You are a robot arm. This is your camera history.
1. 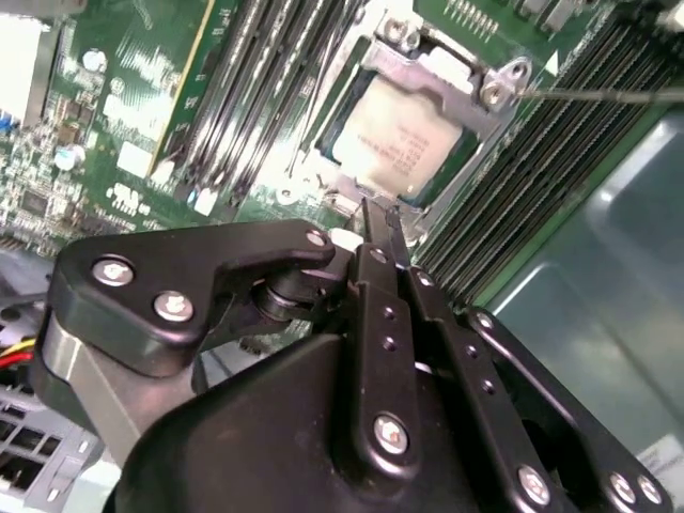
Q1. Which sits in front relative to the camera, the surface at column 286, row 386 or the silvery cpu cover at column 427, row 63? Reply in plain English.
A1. Between the surface at column 286, row 386 and the silvery cpu cover at column 427, row 63, the one closer to the camera is the surface at column 286, row 386.

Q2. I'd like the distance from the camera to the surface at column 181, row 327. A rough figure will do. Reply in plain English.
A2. The surface at column 181, row 327 is at a depth of 0.07 m.

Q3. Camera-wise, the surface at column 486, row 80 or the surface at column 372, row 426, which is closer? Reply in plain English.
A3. Of the surface at column 486, row 80 and the surface at column 372, row 426, the one in front from the camera's view is the surface at column 372, row 426.

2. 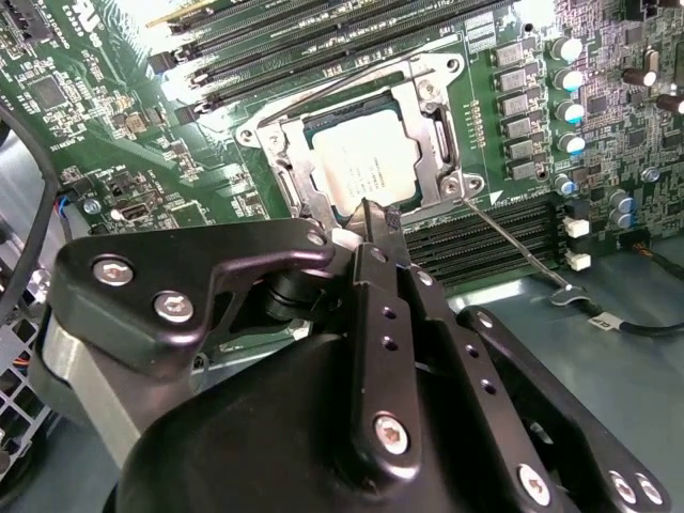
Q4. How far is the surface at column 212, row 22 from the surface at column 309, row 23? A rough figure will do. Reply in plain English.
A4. The surface at column 309, row 23 lies at a distance from the surface at column 212, row 22 of about 0.04 m.

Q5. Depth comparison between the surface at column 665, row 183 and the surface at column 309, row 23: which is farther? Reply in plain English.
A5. As for the surface at column 665, row 183 and the surface at column 309, row 23, the farther away is the surface at column 665, row 183.

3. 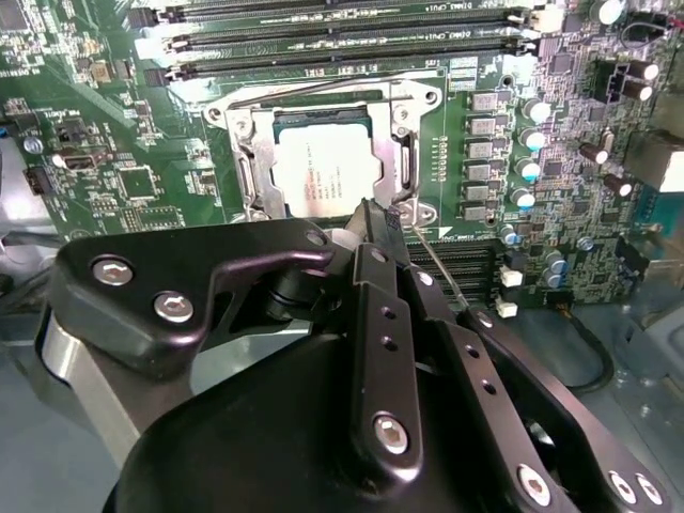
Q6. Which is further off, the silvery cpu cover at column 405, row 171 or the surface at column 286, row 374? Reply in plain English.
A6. Depth comparison of the silvery cpu cover at column 405, row 171 and the surface at column 286, row 374: the farther is the silvery cpu cover at column 405, row 171.

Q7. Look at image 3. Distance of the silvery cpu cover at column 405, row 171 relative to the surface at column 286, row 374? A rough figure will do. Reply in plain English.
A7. Measured in 3D, the distance from the surface at column 286, row 374 to the silvery cpu cover at column 405, row 171 is 0.14 m.

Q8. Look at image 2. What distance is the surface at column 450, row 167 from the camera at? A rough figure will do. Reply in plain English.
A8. From the lens, the surface at column 450, row 167 is about 0.20 m away.

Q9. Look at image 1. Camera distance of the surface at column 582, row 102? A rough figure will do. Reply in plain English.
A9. The surface at column 582, row 102 appears at a camera distance of 0.17 m.

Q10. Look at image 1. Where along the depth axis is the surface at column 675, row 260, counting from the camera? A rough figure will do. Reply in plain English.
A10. The surface at column 675, row 260 has a depth from the camera of 0.14 m.

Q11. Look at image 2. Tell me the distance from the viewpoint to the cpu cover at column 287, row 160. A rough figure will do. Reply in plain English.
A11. The z-distance from the camera to the cpu cover at column 287, row 160 is 0.19 m.

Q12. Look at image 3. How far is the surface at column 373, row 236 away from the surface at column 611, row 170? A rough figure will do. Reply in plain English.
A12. The vector from the surface at column 373, row 236 to the surface at column 611, row 170 has a length of 0.14 m.

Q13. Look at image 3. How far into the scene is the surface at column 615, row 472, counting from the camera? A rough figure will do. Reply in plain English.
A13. The scene depth at the surface at column 615, row 472 is 0.08 m.

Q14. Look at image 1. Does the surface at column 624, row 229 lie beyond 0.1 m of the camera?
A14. Yes

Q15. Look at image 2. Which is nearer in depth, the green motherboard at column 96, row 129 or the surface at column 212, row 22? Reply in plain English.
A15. Measured from the camera, the closer of the green motherboard at column 96, row 129 and the surface at column 212, row 22 is the surface at column 212, row 22.

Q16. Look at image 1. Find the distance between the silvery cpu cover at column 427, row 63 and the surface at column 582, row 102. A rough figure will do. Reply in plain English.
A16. Taking depth into account, the silvery cpu cover at column 427, row 63 and the surface at column 582, row 102 are 0.07 m apart.

